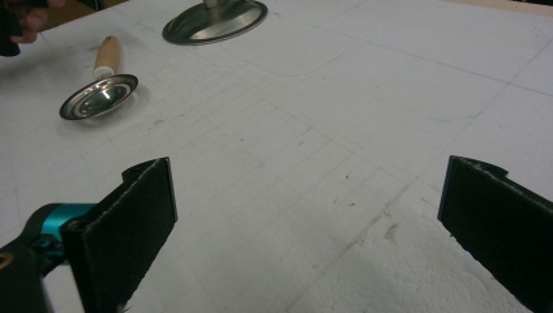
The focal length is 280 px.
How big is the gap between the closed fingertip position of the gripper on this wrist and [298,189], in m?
0.061

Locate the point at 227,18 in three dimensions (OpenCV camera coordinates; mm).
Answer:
(-65, -183, 377)

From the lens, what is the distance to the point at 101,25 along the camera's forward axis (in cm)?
45.4

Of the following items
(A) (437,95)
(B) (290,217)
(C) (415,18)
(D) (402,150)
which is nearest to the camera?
(B) (290,217)

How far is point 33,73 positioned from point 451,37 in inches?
19.09

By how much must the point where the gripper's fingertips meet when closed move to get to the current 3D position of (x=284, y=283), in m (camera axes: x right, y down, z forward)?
(-0.005, 0.054, 0.021)

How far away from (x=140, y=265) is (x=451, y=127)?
0.200 m

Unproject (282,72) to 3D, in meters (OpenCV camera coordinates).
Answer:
(0.006, -0.080, 0.270)

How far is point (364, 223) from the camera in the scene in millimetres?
150

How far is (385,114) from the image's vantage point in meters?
0.209

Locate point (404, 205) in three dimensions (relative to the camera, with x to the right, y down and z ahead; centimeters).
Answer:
(7.1, 2.7, 15.5)

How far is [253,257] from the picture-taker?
14.5 centimetres

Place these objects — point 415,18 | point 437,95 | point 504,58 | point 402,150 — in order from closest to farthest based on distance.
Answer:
1. point 402,150
2. point 437,95
3. point 504,58
4. point 415,18

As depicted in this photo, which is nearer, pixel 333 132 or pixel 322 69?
pixel 333 132

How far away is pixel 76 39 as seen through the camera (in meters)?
0.425

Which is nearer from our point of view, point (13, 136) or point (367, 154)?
point (367, 154)

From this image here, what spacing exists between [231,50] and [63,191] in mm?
213

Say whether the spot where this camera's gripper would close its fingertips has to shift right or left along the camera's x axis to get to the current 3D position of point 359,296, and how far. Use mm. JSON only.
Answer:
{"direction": "right", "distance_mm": 28}

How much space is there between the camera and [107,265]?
0.205 feet

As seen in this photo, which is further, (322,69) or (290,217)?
(322,69)

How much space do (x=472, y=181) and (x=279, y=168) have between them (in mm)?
122

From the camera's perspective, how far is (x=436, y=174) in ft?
0.546

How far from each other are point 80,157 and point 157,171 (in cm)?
18.1

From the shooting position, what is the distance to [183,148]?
21.3cm

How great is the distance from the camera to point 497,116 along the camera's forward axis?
193 mm

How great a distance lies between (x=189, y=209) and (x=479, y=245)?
14.4 centimetres

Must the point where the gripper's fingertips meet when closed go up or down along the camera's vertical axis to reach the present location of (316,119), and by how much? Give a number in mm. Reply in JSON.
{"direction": "up", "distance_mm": 34}
